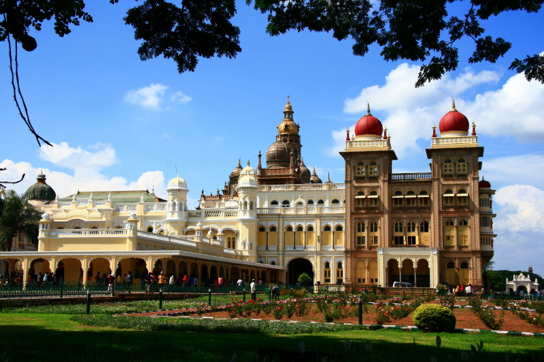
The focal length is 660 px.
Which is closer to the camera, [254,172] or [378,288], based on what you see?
[378,288]

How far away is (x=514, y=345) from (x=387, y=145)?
45050 millimetres

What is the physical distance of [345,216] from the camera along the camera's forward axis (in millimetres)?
61531

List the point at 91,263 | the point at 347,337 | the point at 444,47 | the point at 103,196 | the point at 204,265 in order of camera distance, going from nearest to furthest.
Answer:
the point at 444,47
the point at 347,337
the point at 91,263
the point at 204,265
the point at 103,196

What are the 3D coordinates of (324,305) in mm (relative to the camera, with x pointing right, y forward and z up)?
(1872, 23641, -4477)

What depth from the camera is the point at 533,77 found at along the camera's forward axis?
432 inches

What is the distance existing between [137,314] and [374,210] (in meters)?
39.4

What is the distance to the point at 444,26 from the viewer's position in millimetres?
10938

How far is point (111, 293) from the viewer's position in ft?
97.3

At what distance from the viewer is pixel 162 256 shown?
42.8 m

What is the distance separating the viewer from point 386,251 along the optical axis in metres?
57.1

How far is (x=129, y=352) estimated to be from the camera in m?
11.7

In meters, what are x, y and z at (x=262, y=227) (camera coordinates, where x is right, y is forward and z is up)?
(-0.97, 64.69, -4.62)

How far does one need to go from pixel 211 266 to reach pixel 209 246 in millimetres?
2201

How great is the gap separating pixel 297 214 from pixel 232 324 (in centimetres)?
4602

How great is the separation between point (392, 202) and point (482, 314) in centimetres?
3873

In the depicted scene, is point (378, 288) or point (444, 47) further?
point (378, 288)

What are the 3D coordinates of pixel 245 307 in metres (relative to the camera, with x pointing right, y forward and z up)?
(-0.94, 22.92, -4.41)

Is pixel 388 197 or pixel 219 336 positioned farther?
pixel 388 197

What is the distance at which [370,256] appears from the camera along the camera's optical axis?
5878 cm

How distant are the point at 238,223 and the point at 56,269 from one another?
22109 millimetres

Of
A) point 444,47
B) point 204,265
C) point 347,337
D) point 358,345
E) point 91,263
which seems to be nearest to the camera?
point 444,47

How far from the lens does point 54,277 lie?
136 feet
